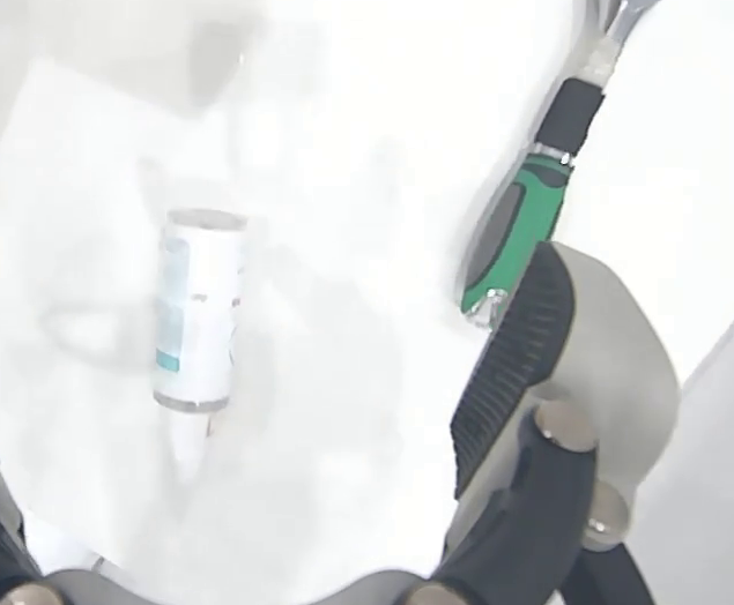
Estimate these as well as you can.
Please compare the point at (x=434, y=273) and the point at (x=713, y=529) and say which is nearer to the camera.
Answer: point at (x=434, y=273)
Depth order question: does the point at (x=287, y=398) come after the point at (x=79, y=131) going away from the camera? Yes or no?
Answer: Yes
Say the depth of the point at (x=161, y=380). Use cm. Roughly is fine.
Answer: 27
Tell me the distance between the point at (x=287, y=398) and the point at (x=316, y=297). Use cm. Roughly is fine.
Answer: 6
Please estimate how far the point at (x=161, y=380) lies from the point at (x=79, y=131). Use cm. Roughly is fine.
Answer: 13
I'd like the distance from the camera to the point at (x=316, y=297). Use cm. Roughly is fine.
Answer: 29
Give me the range from the camera to the point at (x=566, y=225). Use cm. Roughly is fine.
Answer: 30
